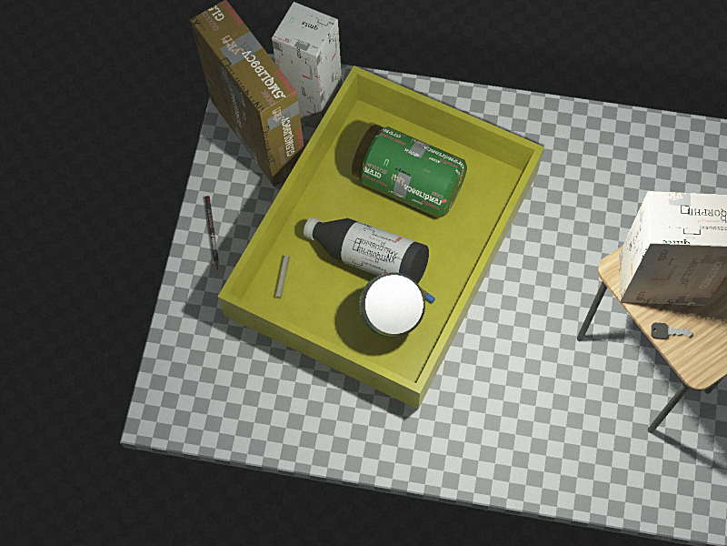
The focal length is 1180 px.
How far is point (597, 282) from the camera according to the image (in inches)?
65.28

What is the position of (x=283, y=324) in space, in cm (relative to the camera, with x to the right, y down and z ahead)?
(-10.6, 6.8, 156.3)

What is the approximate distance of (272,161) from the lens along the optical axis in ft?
5.426

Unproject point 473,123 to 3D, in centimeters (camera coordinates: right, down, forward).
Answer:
(15.6, -21.1, 167.3)

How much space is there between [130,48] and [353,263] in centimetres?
121.4

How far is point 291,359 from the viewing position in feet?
5.324

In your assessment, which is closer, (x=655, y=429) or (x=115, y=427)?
(x=655, y=429)

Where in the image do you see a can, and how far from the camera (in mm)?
[392, 304], 1551 mm

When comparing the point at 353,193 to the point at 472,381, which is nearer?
the point at 472,381

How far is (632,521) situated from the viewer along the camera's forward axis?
1.531 meters

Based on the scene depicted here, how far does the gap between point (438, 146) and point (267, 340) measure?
385 mm

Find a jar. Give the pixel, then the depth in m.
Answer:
[409, 169], 1.632 m

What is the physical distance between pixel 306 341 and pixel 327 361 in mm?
54

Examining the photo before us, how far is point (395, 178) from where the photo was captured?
5.380 ft

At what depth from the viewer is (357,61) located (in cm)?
259.6

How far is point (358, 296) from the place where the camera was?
1.653 meters

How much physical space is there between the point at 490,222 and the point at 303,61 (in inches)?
13.85

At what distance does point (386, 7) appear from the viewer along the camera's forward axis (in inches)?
104.24

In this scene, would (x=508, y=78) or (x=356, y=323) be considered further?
(x=508, y=78)
